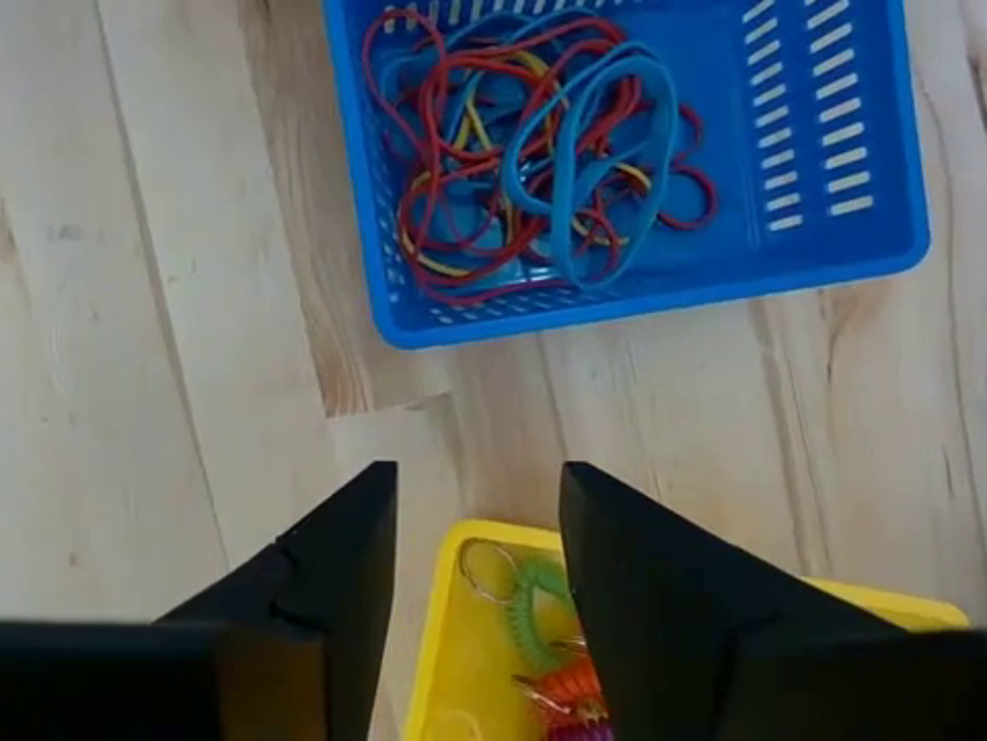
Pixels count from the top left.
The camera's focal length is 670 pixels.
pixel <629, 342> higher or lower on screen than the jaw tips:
higher
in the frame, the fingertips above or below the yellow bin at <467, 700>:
above
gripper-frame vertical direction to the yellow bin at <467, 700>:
down
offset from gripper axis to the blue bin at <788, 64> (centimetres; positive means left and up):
(-10.8, 7.4)
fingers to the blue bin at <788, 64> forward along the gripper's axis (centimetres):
13.7
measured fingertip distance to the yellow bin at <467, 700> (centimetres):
15.7
